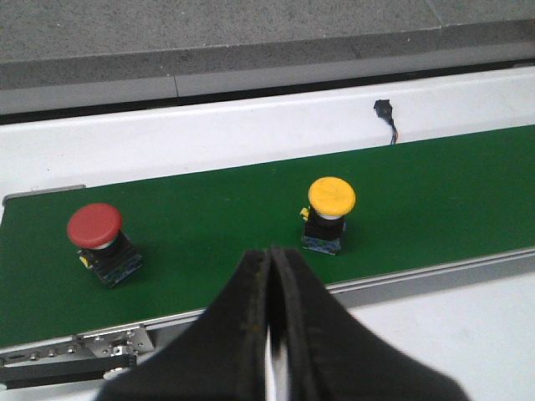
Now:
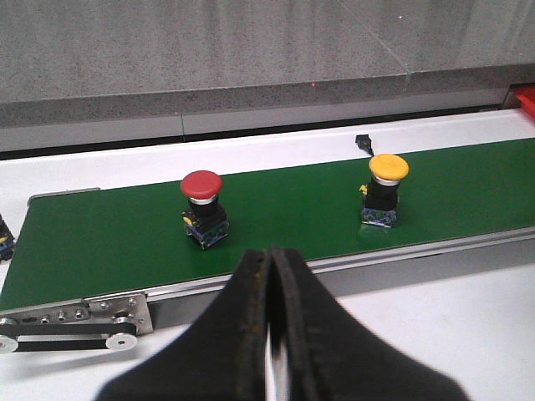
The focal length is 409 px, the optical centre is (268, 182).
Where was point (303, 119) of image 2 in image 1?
[316, 77]
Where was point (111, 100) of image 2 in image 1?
[90, 62]
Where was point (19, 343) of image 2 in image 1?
[8, 383]
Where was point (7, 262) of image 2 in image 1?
out of view
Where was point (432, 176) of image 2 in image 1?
[466, 171]
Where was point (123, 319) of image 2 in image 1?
[121, 349]
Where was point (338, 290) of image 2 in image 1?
[354, 298]
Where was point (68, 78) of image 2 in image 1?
[37, 31]
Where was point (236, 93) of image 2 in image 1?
[239, 52]
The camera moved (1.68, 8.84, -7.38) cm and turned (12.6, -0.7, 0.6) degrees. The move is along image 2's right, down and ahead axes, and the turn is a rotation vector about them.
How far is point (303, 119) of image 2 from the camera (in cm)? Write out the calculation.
Same point in image 1: (316, 77)
Lens distortion: small
With the camera's turn undone = (316, 77) rotated by (-12.6, 0.7, -0.6) degrees = (319, 169)
Parallax in y = 169 − 119 = 50 px
Pixels from centre = 169 − 182 = -13 px
Depth = (focal length × move down − pixels from centre × move ahead) / parallax = (409 × 8.84 − (-13) × (-7.38)) / 50 = (3615.56 − 95.94) / 50 = 3519.62 / 50 = 70.4 cm
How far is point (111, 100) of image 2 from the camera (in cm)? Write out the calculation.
Same point in image 1: (90, 62)
Lens distortion: small
With the camera's turn undone = (90, 62) rotated by (-12.6, 0.7, -0.6) degrees = (102, 157)
Parallax in y = 157 − 100 = 57 px
Pixels from centre = 157 − 182 = -25 px
Depth = (focal length × move down − pixels from centre × move ahead) / parallax = (409 × 8.84 − (-25) × (-7.38)) / 57 = (3615.56 − 184.5) / 57 = 3431.06 / 57 = 60.2 cm
